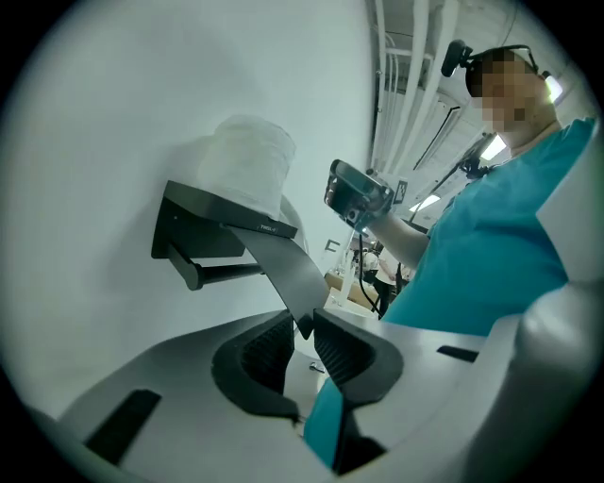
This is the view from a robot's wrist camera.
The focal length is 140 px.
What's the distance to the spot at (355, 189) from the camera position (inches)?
9.2 inches

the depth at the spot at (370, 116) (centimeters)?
108.8 centimeters

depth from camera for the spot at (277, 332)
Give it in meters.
0.077 meters

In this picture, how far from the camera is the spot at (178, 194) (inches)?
4.2 inches

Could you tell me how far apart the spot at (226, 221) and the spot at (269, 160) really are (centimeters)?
7.8 centimeters

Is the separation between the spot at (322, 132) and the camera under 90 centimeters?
yes

